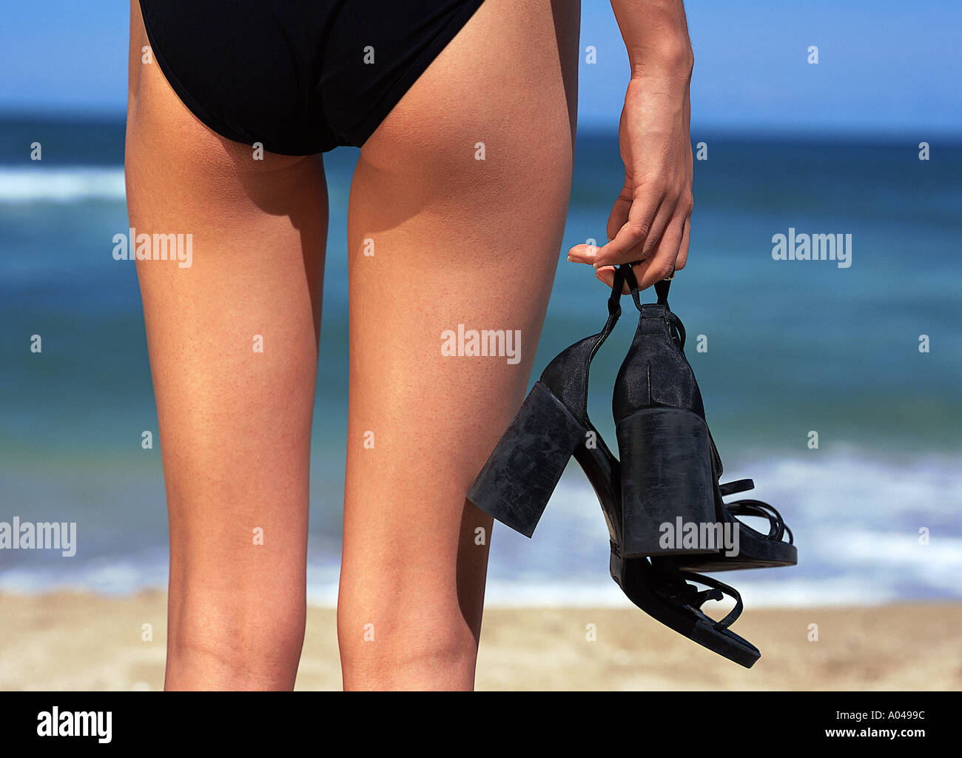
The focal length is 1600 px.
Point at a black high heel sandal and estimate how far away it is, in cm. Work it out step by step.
Pixel: (539, 477)
Edges: (528, 394), (741, 665)
Apparent span = sqrt((741 - 528)^2 + (665 - 394)^2) = 345 px
Physical span: about 22.5 cm
Distance from the camera = focal length * physical span / apparent span = 1600 * 22.5 / 345 = 104.3 cm
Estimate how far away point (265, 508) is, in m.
1.081
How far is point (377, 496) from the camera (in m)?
1.026
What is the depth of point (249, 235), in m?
1.042
